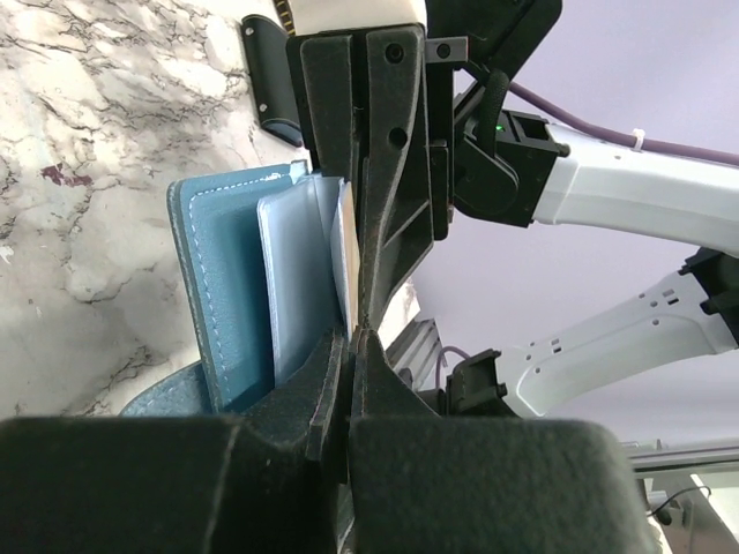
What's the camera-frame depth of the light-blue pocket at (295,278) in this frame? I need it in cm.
12.8 centimeters.

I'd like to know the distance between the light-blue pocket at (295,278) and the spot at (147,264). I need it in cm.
16.0 centimeters.

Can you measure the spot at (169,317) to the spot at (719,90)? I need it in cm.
76.5 centimeters.

